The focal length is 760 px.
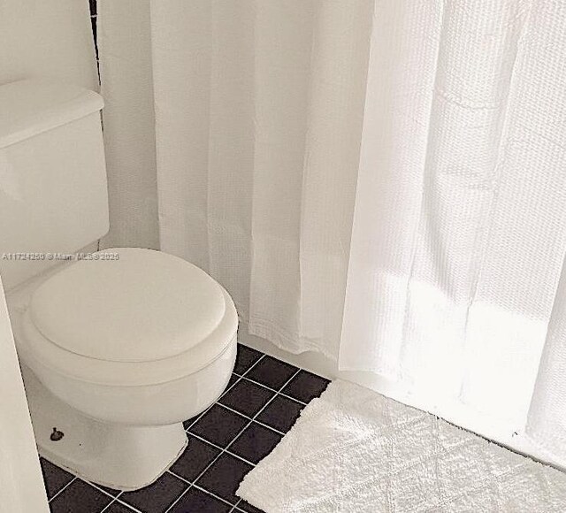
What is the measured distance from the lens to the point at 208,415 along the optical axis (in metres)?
1.82

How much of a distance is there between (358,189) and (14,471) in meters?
0.97

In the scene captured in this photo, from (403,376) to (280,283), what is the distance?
36cm

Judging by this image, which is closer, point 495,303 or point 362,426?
point 495,303

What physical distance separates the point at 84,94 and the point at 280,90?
412 millimetres

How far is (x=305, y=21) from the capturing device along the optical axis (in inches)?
59.5

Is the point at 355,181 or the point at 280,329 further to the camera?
the point at 280,329

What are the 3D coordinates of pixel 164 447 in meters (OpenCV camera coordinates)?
(-0.26, 0.42, 1.66)

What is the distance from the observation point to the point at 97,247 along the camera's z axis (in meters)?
1.90

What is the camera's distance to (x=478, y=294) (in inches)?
59.6

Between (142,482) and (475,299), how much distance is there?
795 millimetres

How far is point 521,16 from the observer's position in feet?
4.10

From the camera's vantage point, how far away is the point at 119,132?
1.87 meters

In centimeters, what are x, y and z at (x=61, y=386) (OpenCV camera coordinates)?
(-40, 23, 136)

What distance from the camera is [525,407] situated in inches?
62.4

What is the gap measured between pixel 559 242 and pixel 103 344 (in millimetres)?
833

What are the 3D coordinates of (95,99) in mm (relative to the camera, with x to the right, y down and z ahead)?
(-394, -329, 1593)

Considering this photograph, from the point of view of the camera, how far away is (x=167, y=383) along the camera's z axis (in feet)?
4.30

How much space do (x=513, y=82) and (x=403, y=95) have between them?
0.68ft

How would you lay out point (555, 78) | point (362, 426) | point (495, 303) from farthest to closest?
point (362, 426) → point (495, 303) → point (555, 78)

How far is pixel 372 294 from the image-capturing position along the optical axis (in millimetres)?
1650

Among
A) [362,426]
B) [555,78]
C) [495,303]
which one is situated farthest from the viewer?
[362,426]

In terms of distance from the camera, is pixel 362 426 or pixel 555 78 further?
pixel 362 426
